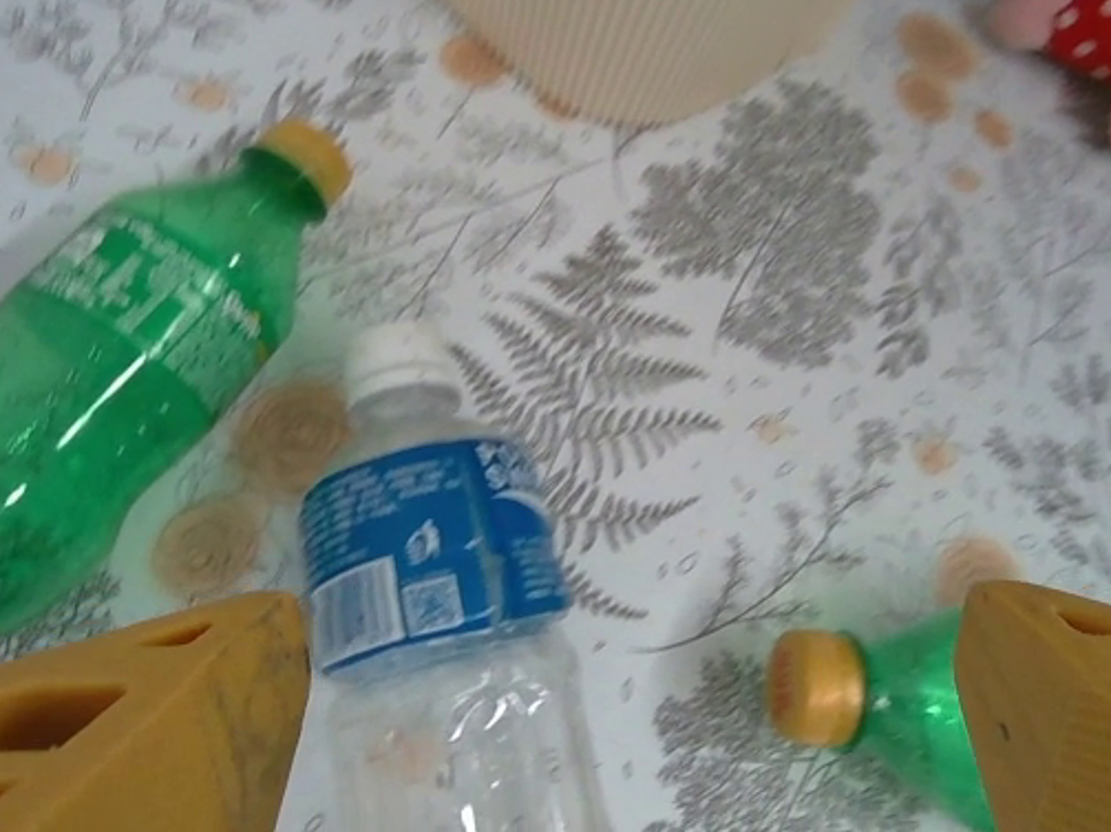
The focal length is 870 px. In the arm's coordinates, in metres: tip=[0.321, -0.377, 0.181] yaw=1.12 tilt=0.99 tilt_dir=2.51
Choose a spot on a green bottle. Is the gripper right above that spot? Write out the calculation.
Green bottle: pixel (104, 374)
Where the gripper would land: (488, 725)
Error right in the picture ~ -0.099 m
Error up in the picture ~ 0.074 m
Picture right, in the arm's axes = (cos(yaw), sin(yaw)) = (cos(1.12), sin(1.12)) = (0.436, 0.900)
Picture up, in the arm's axes = (-sin(yaw), cos(yaw)) = (-0.900, 0.436)
Move = error right * picture right + error up * picture up = -0.099 * (0.436, 0.900) + 0.074 * (-0.900, 0.436) = (-0.110, -0.057) m
Target = tip + move = (0.321, -0.377) + (-0.110, -0.057) = (0.211, -0.434) m
Distance to move = sqrt((-0.110)**2 + (-0.057)**2) = 0.124 m
Lined up (within 0.02 m)? 0.124 >= 0.02, so no
